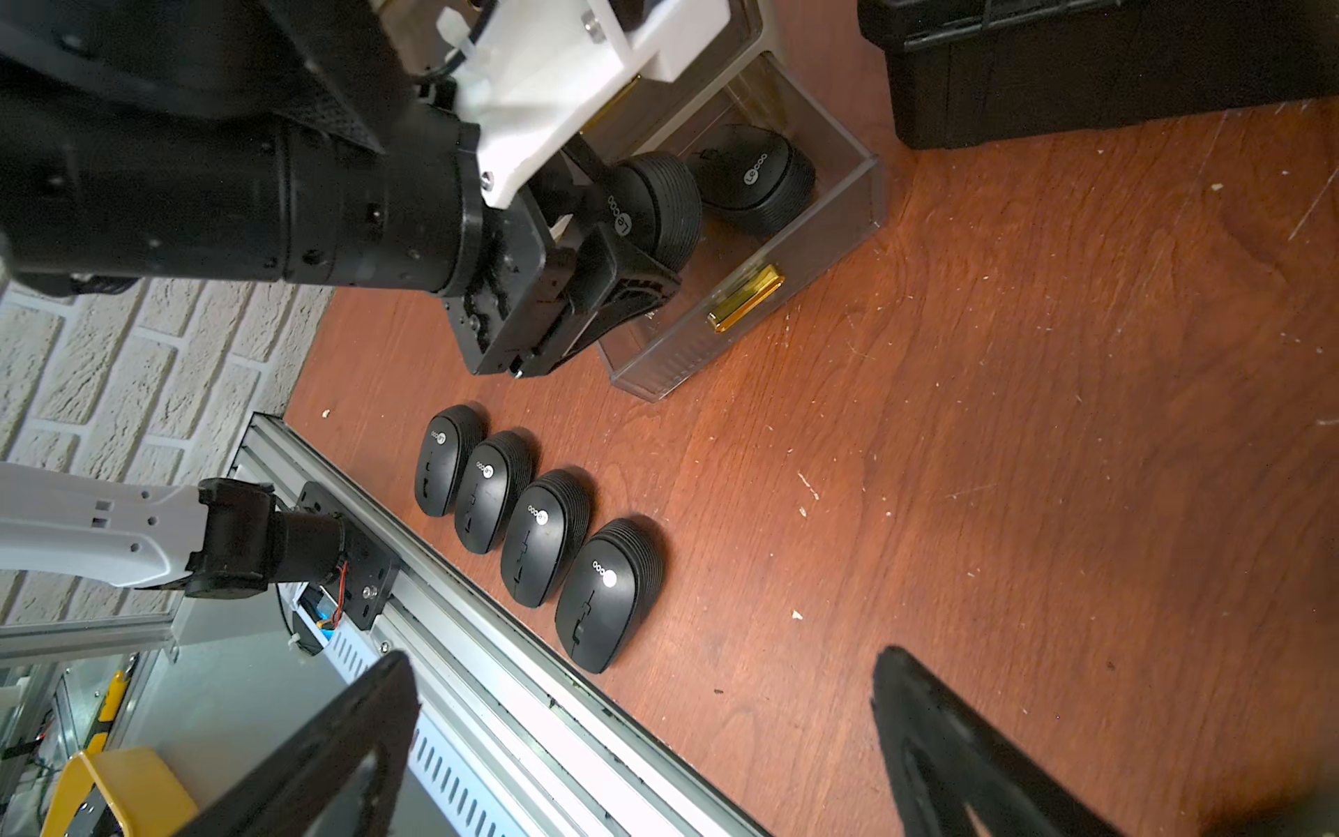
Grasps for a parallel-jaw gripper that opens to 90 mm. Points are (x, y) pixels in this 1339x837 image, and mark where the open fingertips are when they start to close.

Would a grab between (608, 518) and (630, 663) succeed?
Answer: Yes

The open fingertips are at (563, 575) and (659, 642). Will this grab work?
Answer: Yes

